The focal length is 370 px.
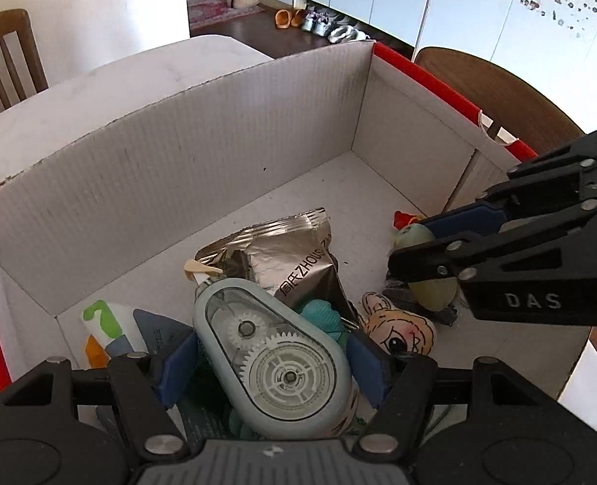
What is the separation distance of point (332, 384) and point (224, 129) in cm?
15.4

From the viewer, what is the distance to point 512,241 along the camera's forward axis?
4.63 inches

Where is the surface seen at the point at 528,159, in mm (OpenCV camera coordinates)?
(127, -46, 169)

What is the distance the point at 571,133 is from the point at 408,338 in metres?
0.417

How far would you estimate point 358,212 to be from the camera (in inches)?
10.96

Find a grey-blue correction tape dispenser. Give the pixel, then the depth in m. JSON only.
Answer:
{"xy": [275, 363], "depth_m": 0.140}

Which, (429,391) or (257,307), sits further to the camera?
(257,307)

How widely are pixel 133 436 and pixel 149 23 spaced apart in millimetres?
1271

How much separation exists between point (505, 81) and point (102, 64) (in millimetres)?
1122

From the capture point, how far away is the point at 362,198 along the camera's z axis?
0.939 ft

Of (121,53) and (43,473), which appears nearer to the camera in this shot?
(43,473)

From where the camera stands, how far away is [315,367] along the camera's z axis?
13.9 cm

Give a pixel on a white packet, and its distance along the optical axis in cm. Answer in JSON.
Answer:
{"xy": [104, 329], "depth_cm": 15.1}

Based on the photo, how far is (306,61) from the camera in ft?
0.690

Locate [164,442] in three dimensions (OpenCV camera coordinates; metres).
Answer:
(-0.025, 0.038, 0.058)

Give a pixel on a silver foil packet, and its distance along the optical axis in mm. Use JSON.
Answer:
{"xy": [275, 260], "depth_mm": 194}

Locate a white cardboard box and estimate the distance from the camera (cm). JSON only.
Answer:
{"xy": [178, 167], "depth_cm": 20.3}

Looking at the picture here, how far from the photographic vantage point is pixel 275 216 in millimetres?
269

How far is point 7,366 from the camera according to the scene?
95 mm

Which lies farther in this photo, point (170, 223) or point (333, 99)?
point (333, 99)

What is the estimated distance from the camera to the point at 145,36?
1.002 meters
